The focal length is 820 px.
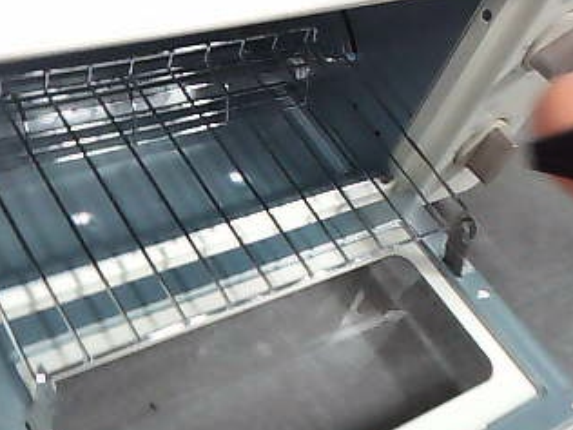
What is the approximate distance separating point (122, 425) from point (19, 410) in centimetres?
6.7

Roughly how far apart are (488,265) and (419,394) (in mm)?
125

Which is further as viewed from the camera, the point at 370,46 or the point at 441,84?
the point at 370,46

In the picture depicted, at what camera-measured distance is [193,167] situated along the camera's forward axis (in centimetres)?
48.6

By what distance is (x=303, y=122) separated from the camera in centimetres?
54.6

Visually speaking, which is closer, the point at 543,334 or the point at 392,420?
the point at 392,420

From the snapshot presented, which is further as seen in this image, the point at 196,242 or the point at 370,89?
the point at 370,89

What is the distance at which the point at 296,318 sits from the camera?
46.9 cm

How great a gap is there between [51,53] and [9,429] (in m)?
0.165

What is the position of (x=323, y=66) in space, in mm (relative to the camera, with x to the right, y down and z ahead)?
(23, -94, 534)

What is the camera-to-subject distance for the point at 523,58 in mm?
437

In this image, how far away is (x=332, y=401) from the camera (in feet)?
1.446

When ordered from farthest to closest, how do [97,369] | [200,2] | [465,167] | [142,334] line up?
[465,167], [97,369], [142,334], [200,2]

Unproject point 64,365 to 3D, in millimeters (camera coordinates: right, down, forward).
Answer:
(-99, 67, 360)

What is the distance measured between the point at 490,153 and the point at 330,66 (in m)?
0.114

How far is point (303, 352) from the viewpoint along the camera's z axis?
1.495ft

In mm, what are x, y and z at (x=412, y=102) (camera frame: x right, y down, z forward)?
(70, -62, 467)

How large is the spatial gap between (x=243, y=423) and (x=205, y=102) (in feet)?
0.688

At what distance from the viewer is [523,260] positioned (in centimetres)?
56.6

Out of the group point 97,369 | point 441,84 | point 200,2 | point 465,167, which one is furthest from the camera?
point 465,167

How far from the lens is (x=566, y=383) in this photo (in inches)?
17.77

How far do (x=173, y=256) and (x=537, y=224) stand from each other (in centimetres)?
30.2

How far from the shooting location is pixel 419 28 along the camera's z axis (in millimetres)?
450
